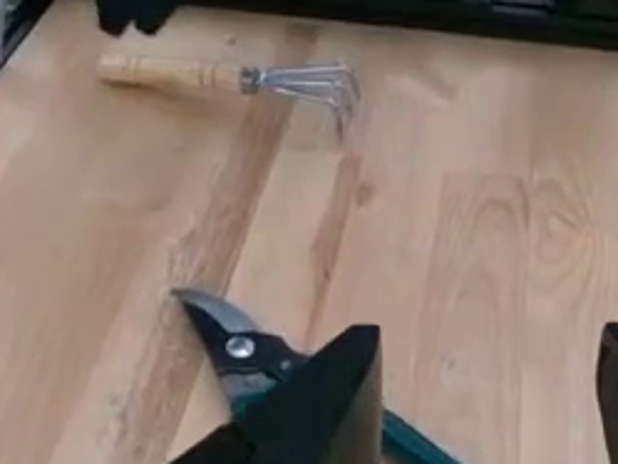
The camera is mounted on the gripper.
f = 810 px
Q: nearer the camera? point (515, 179) or point (351, 28)
A: point (515, 179)
Q: What is the distance between the camera and point (574, 214)?
A: 40.8 cm
Q: Which is the more faraway one, point (160, 447) or point (224, 80)?
A: point (224, 80)
Q: Tell me how far into the scene point (348, 85) sits, measured from the camera.
A: 48.8 cm
Q: Give me the range from the camera to point (395, 68).
A: 49.9 cm
Q: Estimate the distance that separates point (348, 85) and point (160, 447).
A: 24.7 cm
Q: What is the true 3D distance from point (224, 80) to point (574, 214)?
A: 21.3 cm
